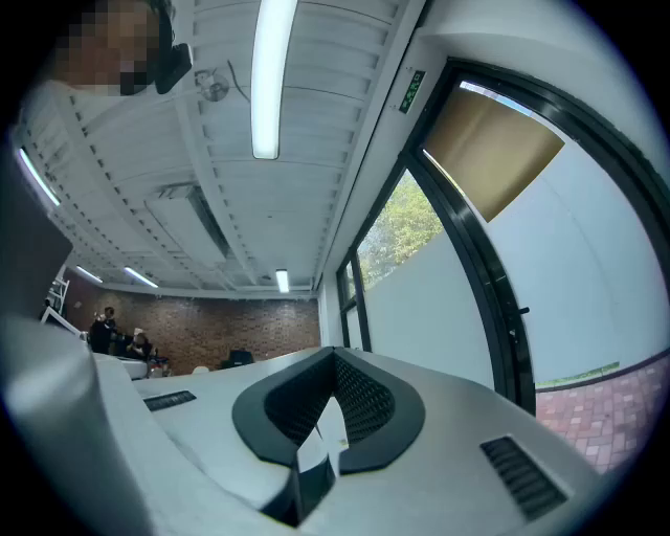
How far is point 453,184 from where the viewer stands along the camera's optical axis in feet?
3.621

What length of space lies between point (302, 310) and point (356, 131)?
4.685 m

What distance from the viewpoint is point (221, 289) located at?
173.83 inches

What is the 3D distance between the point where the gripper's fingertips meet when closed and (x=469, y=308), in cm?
137.9

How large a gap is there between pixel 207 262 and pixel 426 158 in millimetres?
4012

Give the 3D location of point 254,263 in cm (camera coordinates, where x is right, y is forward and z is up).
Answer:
(-193.7, 364.9, 4.2)

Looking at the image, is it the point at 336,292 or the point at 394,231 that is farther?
the point at 336,292

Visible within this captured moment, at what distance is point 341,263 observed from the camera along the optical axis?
12.415ft

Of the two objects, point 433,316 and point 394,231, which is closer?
point 433,316

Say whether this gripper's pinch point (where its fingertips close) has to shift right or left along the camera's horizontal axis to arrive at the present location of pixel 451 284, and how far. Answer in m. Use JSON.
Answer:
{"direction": "right", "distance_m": 0.995}

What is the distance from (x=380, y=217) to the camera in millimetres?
2317

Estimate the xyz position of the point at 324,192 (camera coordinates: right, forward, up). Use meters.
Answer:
(-0.155, 2.315, 1.125)

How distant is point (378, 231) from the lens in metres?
2.359

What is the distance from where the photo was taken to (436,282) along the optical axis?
130.9 cm

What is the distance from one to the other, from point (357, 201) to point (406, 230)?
930 millimetres

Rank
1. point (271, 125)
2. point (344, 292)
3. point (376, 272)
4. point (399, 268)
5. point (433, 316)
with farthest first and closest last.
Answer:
point (344, 292), point (376, 272), point (399, 268), point (433, 316), point (271, 125)

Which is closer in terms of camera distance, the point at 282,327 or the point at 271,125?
the point at 271,125

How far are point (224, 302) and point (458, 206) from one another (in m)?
5.753

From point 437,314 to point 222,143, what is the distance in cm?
294.5

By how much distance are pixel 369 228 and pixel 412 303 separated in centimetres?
146.9

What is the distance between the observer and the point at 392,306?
1909mm

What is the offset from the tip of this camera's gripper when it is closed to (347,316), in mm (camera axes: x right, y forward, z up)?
(287, 3229, -1068)

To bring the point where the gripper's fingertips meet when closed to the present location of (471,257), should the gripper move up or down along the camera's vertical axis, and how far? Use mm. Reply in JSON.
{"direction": "up", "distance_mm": 113}

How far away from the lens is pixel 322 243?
3359 millimetres

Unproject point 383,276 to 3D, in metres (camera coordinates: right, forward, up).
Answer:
(0.692, 2.153, -0.166)

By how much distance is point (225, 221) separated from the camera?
2.230 metres

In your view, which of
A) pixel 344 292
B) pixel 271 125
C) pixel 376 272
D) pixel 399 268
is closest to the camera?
pixel 271 125
